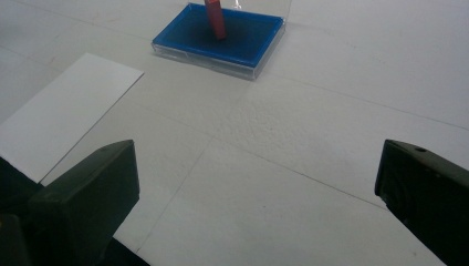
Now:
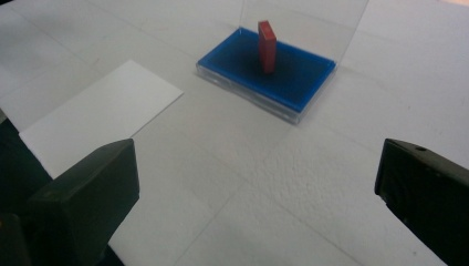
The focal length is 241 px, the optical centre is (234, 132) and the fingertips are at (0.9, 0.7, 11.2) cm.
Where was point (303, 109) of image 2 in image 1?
[258, 63]
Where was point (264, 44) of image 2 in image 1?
[212, 14]
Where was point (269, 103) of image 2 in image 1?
[226, 65]
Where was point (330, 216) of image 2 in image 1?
[295, 151]
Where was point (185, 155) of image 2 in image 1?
[153, 127]
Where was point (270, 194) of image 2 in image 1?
[238, 144]
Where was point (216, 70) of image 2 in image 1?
[171, 45]
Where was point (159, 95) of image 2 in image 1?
[120, 79]
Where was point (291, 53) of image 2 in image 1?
[240, 17]
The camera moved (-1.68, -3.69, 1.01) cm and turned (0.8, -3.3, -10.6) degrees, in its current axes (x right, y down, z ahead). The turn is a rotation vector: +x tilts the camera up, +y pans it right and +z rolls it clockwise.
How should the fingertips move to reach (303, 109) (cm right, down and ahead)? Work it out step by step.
In image 1: (258, 63)
Lens distortion: small
Corrected for the turn = (258, 63) rotated by (-0.8, 3.3, 10.6) degrees = (284, 73)
Shift in y = 73 − 109 = -36 px
Pixels from centre = 73 − 132 = -59 px
Depth = (focal length × move down − pixels from centre × move ahead) ÷ shift = (241 × (-3.69) − (-59) × 1.01) ÷ (-36) = (-889.29 − (-59.59)) ÷ (-36) = -829.7 ÷ (-36) = 23.0 cm
Right of the camera = (x − centre x) × depth ÷ focal length = (303 − 234) × 23.0 ÷ 241 = 6.6 cm
Down from the camera = (y − centre y) × depth ÷ focal length = (109 − 132) × 23.0 ÷ 241 = -2.2 cm
Offset = (right, down, depth) − fingertips = (6.6, -2.2, 23.0) − (0.9, 0.7, 11.2) = (5.7, -2.9, 11.8) cm
Between the fingers? no
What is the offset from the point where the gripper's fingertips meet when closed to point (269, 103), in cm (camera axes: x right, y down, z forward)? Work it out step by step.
In image 1: (226, 65)
Lens distortion: small
Corrected for the turn = (226, 65) rotated by (-0.8, 3.3, 10.6) degrees = (252, 69)
Shift in y = 69 − 103 = -34 px
Pixels from centre = 69 − 132 = -63 px
Depth = (focal length × move down − pixels from centre × move ahead) ÷ shift = (241 × (-3.69) − (-63) × 1.01) ÷ (-34) = (-889.29 − (-63.63)) ÷ (-34) = -825.66 ÷ (-34) = 24.3 cm
Right of the camera = (x − centre x) × depth ÷ focal length = (269 − 234) × 24.3 ÷ 241 = 3.5 cm
Down from the camera = (y − centre y) × depth ÷ focal length = (103 − 132) × 24.3 ÷ 241 = -2.9 cm
Offset = (right, down, depth) − fingertips = (3.5, -2.9, 24.3) − (0.9, 0.7, 11.2) = (2.6, -3.6, 13.1) cm
Between the fingers? no
